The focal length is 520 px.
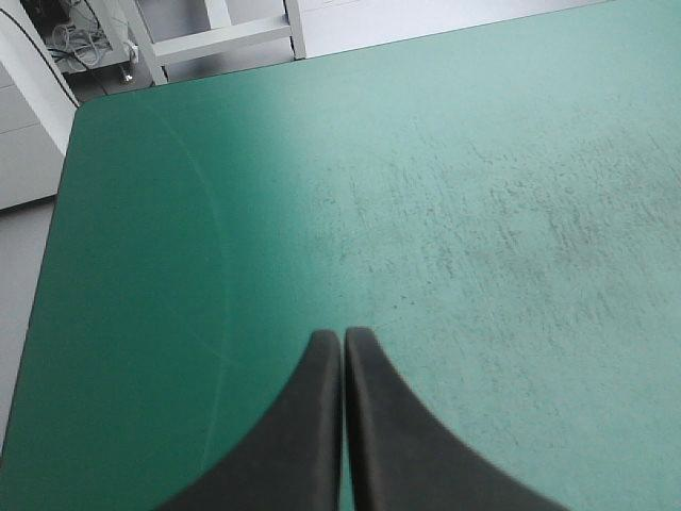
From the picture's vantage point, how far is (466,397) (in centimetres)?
44.5

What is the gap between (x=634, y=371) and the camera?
444 millimetres

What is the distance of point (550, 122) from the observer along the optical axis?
2.105 ft

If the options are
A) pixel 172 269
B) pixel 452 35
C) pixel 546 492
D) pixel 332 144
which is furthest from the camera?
pixel 452 35

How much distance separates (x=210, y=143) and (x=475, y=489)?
664mm

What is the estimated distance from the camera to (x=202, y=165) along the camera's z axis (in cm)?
65.9

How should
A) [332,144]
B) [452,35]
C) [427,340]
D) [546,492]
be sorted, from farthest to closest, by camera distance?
[452,35], [332,144], [427,340], [546,492]

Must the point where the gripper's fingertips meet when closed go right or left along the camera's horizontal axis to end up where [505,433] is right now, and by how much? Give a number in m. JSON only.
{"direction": "right", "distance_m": 0.133}

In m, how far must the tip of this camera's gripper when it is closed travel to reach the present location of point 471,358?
0.38

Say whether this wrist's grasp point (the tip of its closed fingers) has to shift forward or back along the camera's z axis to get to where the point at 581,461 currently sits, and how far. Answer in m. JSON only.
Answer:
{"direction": "forward", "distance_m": 0.286}

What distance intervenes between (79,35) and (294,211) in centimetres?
203.0

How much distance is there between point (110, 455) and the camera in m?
0.45

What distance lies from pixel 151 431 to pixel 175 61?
1.81 metres

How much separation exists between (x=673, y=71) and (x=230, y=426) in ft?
2.22

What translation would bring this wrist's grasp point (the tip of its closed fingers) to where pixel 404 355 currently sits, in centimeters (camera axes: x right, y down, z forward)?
(6.0, 8.2, 35.4)

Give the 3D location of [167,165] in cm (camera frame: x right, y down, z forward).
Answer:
(-21.3, -8.0, 66.6)

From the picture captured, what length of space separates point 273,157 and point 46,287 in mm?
291

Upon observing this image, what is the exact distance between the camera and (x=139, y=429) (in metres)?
0.46

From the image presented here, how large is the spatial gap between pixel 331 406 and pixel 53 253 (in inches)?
23.46

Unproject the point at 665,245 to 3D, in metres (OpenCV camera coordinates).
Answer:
(0.320, 0.016, 0.517)

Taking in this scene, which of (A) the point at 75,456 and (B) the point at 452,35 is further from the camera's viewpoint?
(B) the point at 452,35

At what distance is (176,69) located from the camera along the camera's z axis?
2.20 m

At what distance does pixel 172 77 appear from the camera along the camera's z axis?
2167 mm

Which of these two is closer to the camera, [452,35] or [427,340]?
[427,340]

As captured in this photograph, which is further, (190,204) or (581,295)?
(190,204)

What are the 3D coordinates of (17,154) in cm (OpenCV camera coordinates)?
(-99.6, -23.2, 166.0)

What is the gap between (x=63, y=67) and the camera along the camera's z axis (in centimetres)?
210.5
